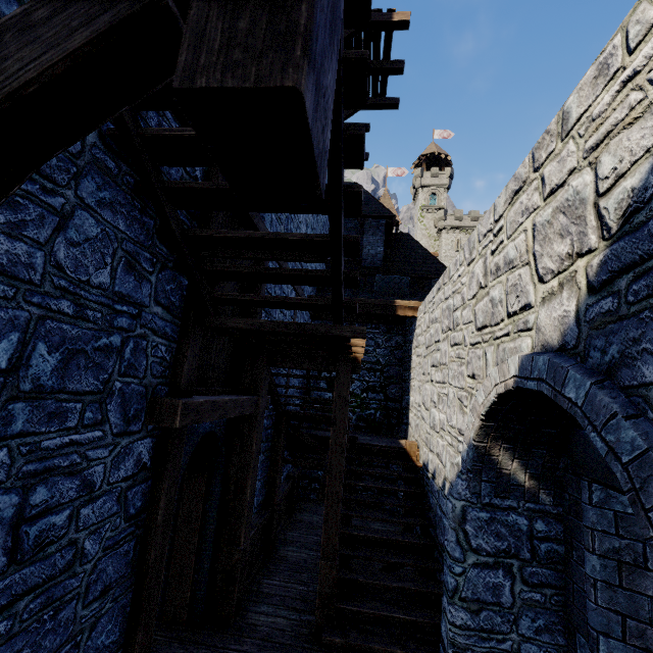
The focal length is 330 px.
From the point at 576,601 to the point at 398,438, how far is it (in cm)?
607

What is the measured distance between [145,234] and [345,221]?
1467 cm

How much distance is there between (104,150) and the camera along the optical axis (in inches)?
92.9

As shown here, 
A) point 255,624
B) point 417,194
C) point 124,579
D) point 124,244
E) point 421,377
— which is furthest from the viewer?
point 417,194

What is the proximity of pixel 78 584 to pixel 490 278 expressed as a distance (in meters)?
4.89

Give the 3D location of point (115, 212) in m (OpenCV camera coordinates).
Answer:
(-1.62, -0.87, 2.50)

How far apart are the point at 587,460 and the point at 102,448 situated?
4606 mm

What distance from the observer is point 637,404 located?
1.79 meters

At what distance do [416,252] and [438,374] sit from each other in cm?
1134

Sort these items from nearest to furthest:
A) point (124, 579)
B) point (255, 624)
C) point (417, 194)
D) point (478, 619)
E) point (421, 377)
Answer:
point (124, 579)
point (478, 619)
point (255, 624)
point (421, 377)
point (417, 194)

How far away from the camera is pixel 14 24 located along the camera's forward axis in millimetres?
762

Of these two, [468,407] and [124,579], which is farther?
[468,407]

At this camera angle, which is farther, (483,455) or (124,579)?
(483,455)

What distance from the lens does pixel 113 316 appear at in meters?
2.56

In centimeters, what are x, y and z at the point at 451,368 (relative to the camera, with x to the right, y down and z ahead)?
(211, 72, 552)

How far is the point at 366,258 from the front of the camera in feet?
52.1

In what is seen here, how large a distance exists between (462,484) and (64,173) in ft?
16.3

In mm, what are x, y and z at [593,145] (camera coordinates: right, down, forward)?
(1885, -1279, 2307)

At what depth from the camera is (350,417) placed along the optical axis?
7.04m

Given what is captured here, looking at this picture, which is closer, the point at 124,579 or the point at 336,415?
the point at 124,579

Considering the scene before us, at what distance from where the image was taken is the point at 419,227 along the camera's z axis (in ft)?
194

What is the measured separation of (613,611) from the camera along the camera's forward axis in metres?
3.16

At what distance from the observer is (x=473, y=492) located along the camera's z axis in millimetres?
4059
